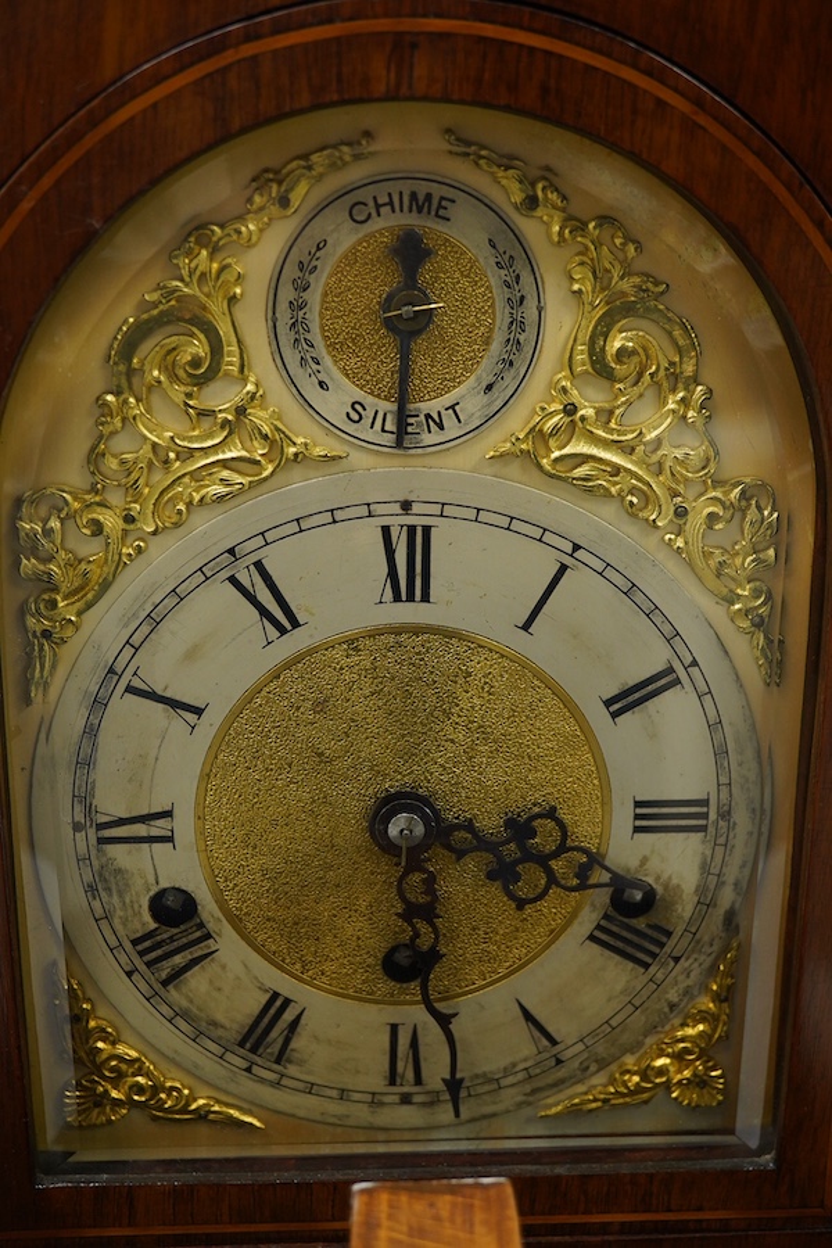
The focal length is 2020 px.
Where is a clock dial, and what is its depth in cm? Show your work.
Location: (362, 718)
Endpoints: (40, 818), (756, 780)
Apparent size = √((756 - 40)² + (818 - 780)²) = 717 px
Real size ≈ 16.6 cm
Distance = focal length × real size / apparent size = 2020 × 16.6 / 717 = 46.8 cm
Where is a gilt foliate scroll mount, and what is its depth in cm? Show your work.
Location: (637, 388)
Endpoints: (449, 131), (778, 676)
Apparent size = √((778 - 449)² + (676 - 131)²) = 637 px
Real size ≈ 14.3 cm
Distance = focal length × real size / apparent size = 2020 × 14.3 / 637 = 45.3 cm
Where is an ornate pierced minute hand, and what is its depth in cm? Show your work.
Location: (418, 911)
Endpoints: (398, 795), (456, 1116)
Apparent size = √((456 - 398)² + (1116 - 795)²) = 326 px
Real size ≈ 7.6 cm
Distance = focal length × real size / apparent size = 2020 × 7.6 / 326 = 47.1 cm
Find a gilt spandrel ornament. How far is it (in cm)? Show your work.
Location: (147, 440)
Endpoints: (31, 694), (364, 136)
Apparent size = √((364 - 31)² + (694 - 136)²) = 650 px
Real size ≈ 14.4 cm
Distance = focal length × real size / apparent size = 2020 × 14.4 / 650 = 44.8 cm
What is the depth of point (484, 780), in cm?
47.0
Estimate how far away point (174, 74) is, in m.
0.416
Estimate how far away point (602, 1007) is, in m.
0.480
